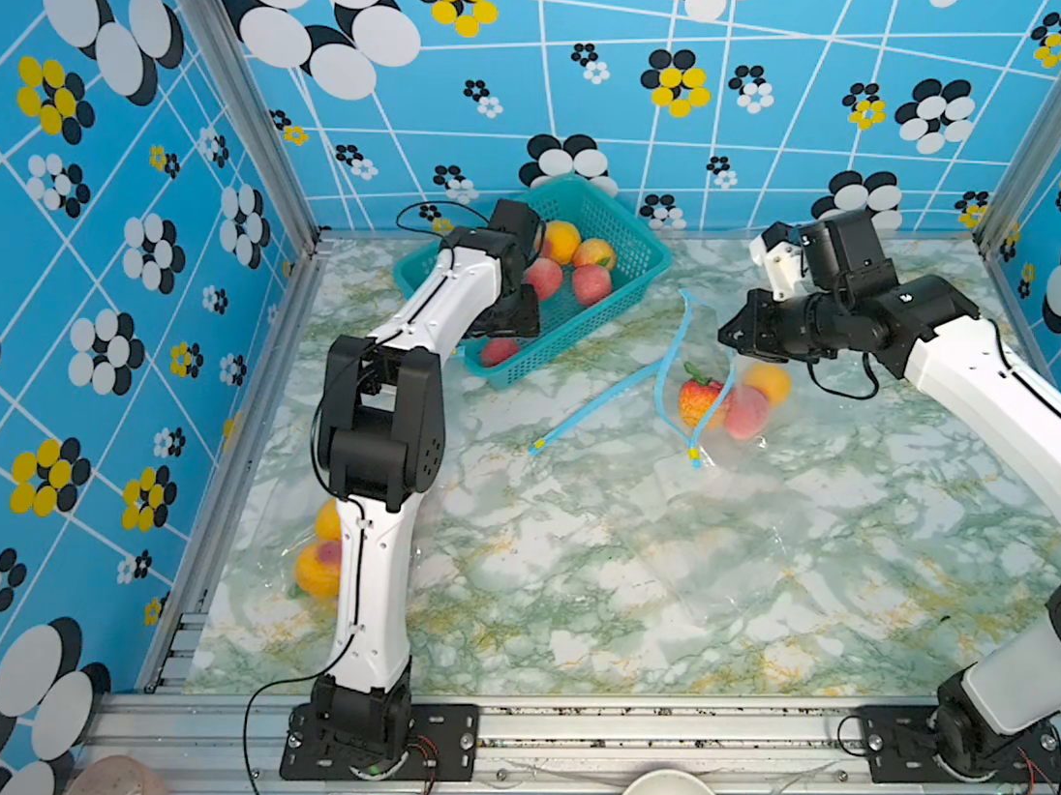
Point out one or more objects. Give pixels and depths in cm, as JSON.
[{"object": "pink fuzzy peach", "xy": [749, 412], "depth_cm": 87.9}, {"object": "aluminium front rail", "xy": [555, 767], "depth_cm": 74.4}]
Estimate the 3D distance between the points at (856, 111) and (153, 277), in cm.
99.2
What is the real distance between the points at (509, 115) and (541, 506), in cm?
58.2
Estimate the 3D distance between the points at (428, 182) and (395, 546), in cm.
71.3
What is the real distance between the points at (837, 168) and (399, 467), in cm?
87.6
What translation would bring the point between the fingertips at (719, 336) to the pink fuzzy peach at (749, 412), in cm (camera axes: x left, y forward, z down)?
-4.6, 5.8, 9.7
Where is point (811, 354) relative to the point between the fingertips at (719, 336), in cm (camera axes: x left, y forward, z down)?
-7.3, -11.2, 1.3
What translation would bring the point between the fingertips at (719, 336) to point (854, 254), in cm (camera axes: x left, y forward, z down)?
-8.9, -18.9, -8.2
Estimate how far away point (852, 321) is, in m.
0.60
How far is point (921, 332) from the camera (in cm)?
55.9
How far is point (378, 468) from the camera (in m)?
0.59
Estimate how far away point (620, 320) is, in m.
1.10
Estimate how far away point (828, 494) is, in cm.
93.3
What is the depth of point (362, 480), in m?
0.60
